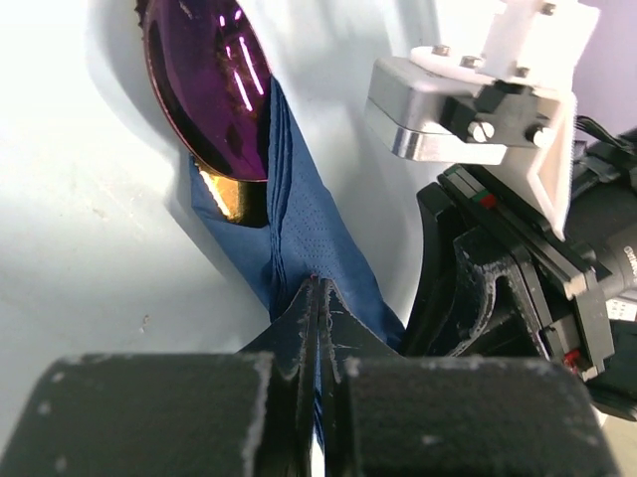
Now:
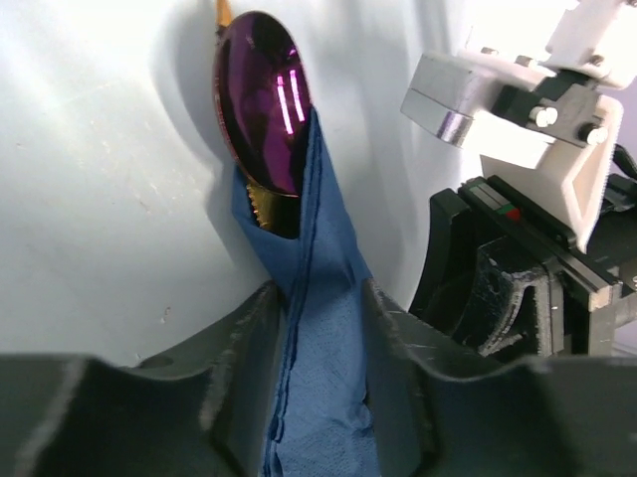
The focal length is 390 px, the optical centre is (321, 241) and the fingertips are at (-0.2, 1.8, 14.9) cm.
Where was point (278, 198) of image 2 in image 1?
[246, 185]
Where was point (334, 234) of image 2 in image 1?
[309, 214]
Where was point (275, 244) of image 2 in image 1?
[243, 237]
